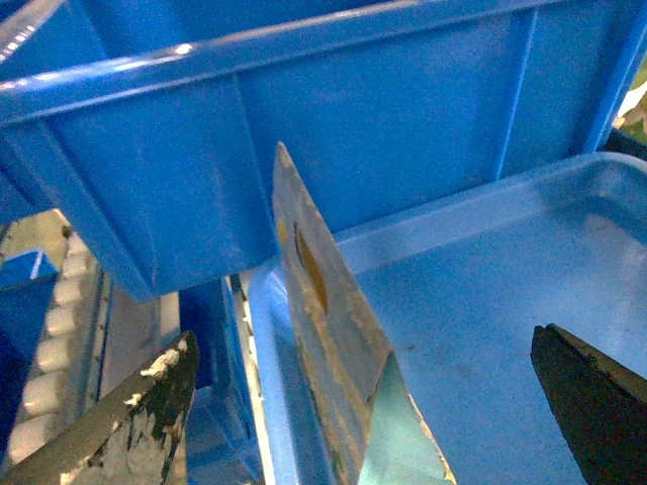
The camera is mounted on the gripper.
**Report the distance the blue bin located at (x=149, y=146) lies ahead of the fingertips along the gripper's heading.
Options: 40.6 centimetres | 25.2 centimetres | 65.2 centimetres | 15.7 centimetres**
15.7 centimetres

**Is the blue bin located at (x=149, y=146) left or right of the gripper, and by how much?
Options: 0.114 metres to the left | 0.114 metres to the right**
0.114 metres to the left

